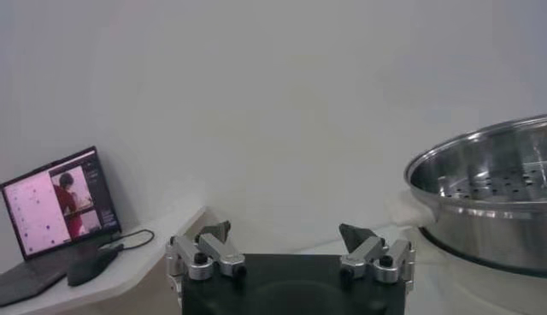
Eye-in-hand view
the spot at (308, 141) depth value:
0.709 m.
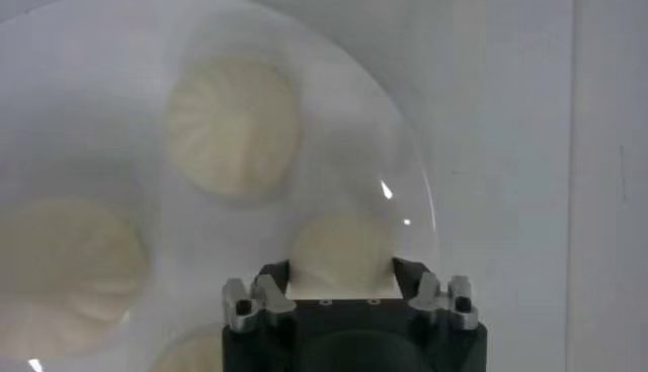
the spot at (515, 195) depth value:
0.303 m.
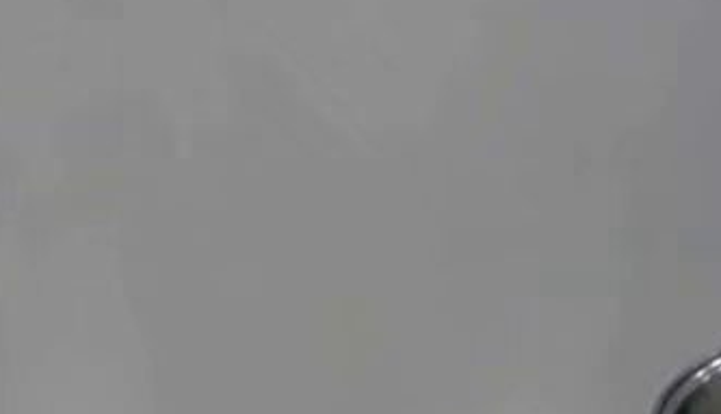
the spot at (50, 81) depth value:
0.745 m.
